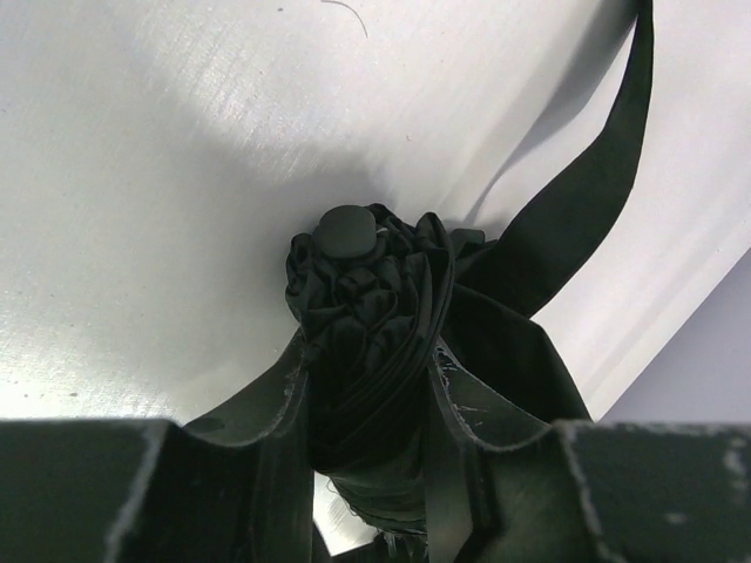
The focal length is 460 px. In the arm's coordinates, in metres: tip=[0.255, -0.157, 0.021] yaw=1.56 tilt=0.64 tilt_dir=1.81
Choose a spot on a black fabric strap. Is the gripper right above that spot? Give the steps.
Black fabric strap: at (616, 164)
Going straight down, the gripper lands at: (343, 307)
Gap right in the image: about 0.107 m
Gap up in the image: about 0.032 m
Image right, in the arm's axes = (cos(yaw), sin(yaw)) = (cos(1.56), sin(1.56)) = (0.011, 1.000)
Image up, in the arm's axes = (-sin(yaw), cos(yaw)) = (-1.000, 0.011)
Move = gap right * image right + gap up * image up = 0.107 * (0.011, 1.000) + 0.032 * (-1.000, 0.011) = (-0.031, 0.107) m
Goal = tip + move = (0.255, -0.157) + (-0.031, 0.107) = (0.224, -0.050) m
Distance to move = sqrt((-0.031)^2 + 0.107^2) = 0.111 m
Lined up (within 0.02 m)? 0.111 >= 0.02, so no
